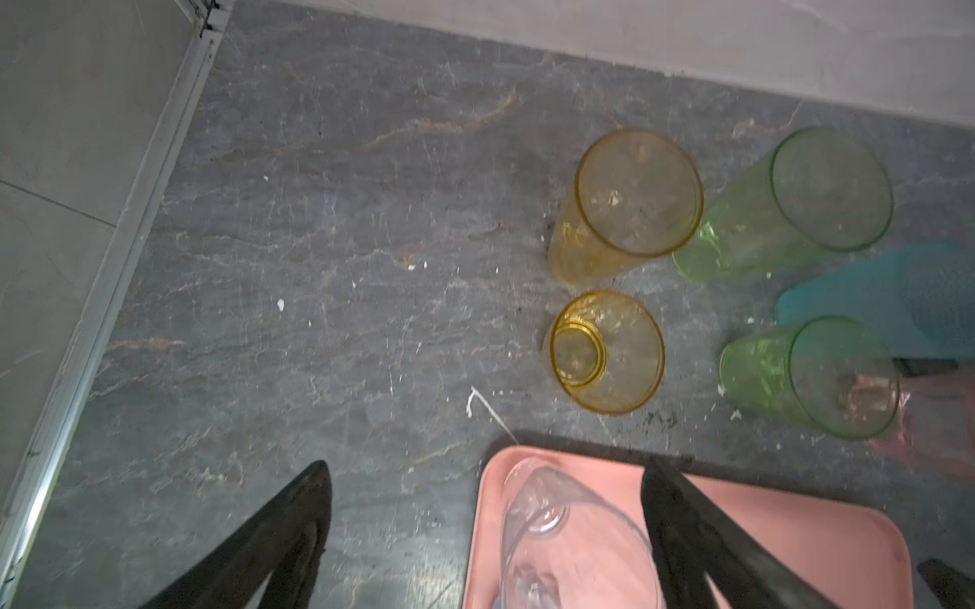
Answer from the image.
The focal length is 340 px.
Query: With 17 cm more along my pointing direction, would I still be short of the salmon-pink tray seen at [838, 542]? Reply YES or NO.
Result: NO.
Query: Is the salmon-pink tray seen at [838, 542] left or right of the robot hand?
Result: right
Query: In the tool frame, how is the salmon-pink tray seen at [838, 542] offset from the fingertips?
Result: Right 31.7 cm, down 24.0 cm and forward 11.3 cm.
